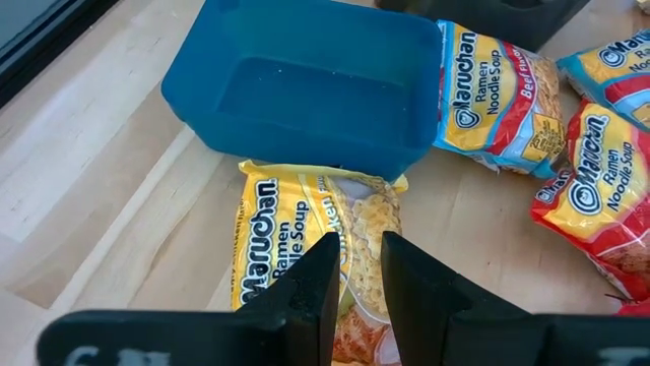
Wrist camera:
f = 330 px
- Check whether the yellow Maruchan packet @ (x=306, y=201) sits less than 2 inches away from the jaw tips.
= No.
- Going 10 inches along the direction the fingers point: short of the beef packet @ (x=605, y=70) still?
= No.
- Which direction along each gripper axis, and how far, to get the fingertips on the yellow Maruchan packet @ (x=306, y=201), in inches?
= left: 1.0, down: 1.1, forward: 4.1
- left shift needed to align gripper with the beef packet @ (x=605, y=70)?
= No.
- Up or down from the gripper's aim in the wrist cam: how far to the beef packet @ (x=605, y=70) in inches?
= up: 2.1
